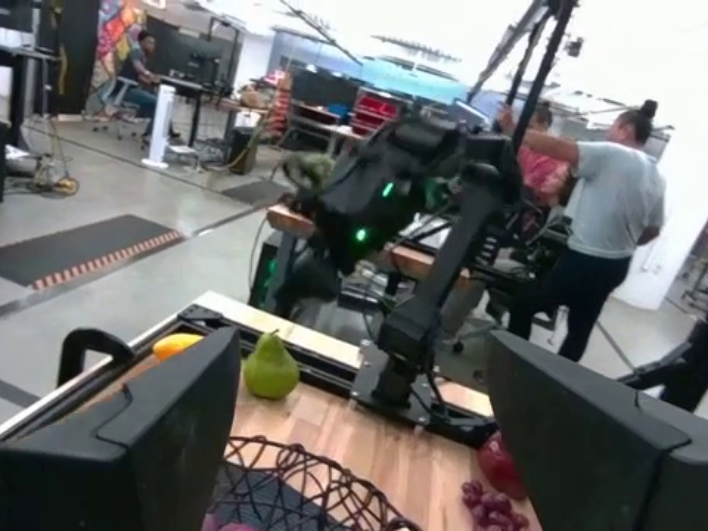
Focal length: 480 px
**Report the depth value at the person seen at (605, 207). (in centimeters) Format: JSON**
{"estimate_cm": 221.7}

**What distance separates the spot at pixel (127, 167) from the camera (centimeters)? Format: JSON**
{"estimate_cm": 510.3}

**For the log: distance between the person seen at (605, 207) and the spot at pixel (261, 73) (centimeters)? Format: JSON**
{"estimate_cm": 448.2}

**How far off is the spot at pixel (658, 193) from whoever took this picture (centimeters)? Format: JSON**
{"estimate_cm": 223.1}

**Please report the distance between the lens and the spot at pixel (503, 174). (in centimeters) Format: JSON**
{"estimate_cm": 53.5}

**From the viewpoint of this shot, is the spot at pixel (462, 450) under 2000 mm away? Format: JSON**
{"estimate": true}

